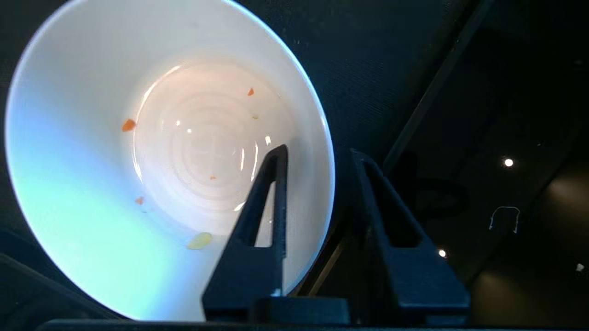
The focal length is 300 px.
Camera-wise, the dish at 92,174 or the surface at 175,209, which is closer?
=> dish at 92,174
